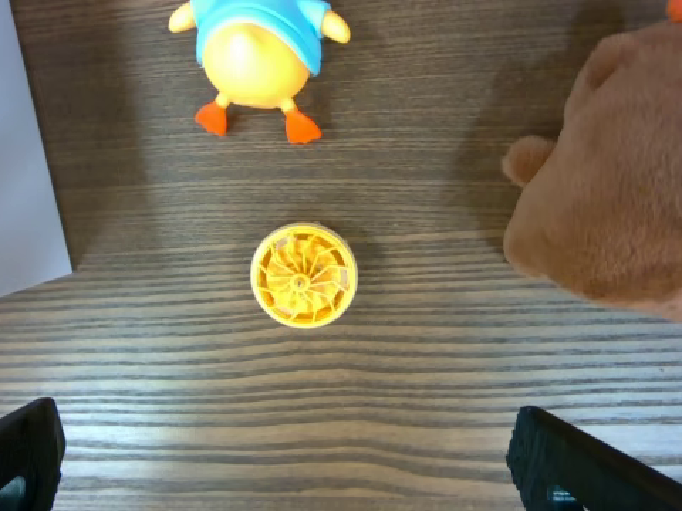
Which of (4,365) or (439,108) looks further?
(4,365)

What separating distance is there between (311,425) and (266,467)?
3.8 cm

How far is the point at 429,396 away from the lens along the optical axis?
0.252m

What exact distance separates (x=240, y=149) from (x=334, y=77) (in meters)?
0.059

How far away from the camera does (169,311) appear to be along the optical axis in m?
0.248

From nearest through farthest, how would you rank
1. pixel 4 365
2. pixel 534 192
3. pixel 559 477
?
1. pixel 559 477
2. pixel 534 192
3. pixel 4 365

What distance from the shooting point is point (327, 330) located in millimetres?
248

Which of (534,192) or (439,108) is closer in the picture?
(534,192)

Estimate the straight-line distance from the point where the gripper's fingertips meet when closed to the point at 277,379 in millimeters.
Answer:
164

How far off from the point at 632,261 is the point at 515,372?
0.102 m

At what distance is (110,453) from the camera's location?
26.2 cm

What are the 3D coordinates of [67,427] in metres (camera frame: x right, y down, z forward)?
(-0.164, 0.104, 0.261)

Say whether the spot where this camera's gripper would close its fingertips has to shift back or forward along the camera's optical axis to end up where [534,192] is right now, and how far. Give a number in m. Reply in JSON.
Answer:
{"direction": "forward", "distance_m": 0.106}

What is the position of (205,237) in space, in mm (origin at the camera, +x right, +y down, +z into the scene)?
(-73, -9, 241)

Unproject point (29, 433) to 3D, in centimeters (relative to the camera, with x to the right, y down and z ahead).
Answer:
(-5.6, 3.2, 7.7)

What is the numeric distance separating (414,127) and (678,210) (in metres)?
0.113

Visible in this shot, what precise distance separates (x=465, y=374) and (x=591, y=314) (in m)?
0.069

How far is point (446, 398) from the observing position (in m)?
0.252

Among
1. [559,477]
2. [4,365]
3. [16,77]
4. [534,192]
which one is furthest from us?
[4,365]

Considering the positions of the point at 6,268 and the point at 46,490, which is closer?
the point at 46,490

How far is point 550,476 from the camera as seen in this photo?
0.281 ft

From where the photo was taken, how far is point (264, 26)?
18.1cm

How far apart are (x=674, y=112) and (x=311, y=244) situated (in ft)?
0.461

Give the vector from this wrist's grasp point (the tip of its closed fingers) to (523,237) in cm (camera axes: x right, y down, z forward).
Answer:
(8.8, -4.2, 11.3)

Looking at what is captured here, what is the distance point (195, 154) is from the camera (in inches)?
9.23

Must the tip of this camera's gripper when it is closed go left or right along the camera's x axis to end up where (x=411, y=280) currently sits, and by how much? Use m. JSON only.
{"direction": "right", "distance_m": 0.045}

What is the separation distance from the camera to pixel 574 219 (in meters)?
0.178
